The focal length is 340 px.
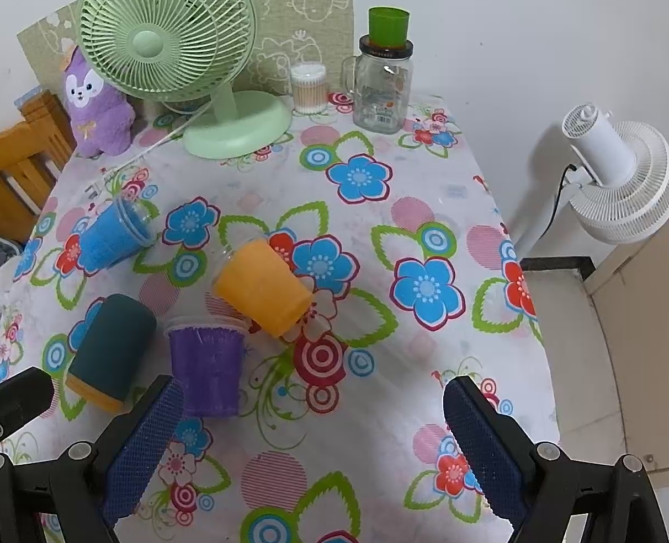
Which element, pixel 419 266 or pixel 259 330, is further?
pixel 419 266

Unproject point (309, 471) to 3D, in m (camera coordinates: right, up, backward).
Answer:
(-0.019, -0.170, -0.254)

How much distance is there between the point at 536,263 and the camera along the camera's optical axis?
115.9 cm

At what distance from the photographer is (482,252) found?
0.370 m

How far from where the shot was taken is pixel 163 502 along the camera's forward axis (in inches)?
9.02

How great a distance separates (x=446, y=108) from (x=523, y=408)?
0.485m

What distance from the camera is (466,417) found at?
0.094 metres

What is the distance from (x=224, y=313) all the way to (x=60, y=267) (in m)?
0.277

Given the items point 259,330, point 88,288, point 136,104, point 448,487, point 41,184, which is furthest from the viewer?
point 41,184

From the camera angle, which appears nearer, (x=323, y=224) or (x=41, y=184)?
(x=323, y=224)

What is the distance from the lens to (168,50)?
0.266 metres

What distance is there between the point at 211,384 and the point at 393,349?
16.7 centimetres

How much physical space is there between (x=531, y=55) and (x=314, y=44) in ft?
1.343

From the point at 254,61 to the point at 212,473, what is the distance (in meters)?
0.587

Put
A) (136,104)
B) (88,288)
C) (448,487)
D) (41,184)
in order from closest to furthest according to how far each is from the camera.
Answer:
(448,487) → (88,288) → (136,104) → (41,184)

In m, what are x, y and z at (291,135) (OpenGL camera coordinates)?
(-0.061, 0.204, -0.476)

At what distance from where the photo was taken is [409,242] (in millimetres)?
376

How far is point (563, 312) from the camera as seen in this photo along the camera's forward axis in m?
1.108

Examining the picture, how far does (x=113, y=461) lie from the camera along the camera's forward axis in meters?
0.060

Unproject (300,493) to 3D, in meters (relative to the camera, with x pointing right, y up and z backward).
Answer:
(-0.026, -0.188, -0.243)

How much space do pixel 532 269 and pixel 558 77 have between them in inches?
33.57

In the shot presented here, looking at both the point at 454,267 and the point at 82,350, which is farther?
the point at 454,267

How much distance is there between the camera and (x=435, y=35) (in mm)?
458
